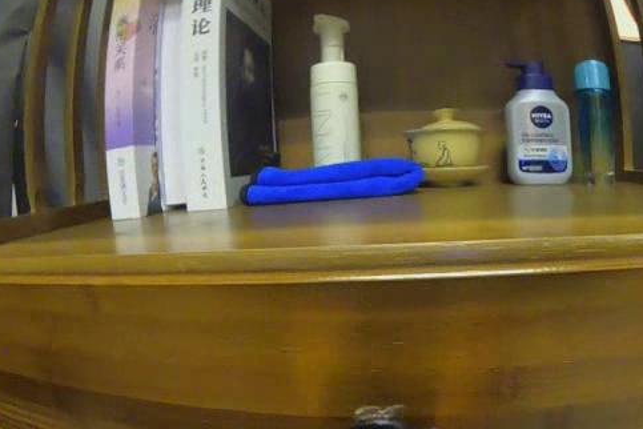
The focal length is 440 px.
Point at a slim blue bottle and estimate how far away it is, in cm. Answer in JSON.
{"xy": [593, 121], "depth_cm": 36.8}
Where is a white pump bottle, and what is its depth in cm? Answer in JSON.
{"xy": [334, 95], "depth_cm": 36.0}
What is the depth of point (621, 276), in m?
0.132
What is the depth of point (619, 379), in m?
0.141
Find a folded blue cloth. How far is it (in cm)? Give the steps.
Pixel: (334, 180)
Endpoints: (245, 188), (422, 174)
Apparent span = √((422 - 245)² + (188 - 174)²) = 178 px
True span ≈ 13.5 cm
Depth = focal length × true span / apparent span = 440 × 13.5 / 178 = 33.4 cm
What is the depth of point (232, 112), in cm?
31.8
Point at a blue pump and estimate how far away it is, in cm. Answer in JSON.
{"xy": [538, 128], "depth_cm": 37.2}
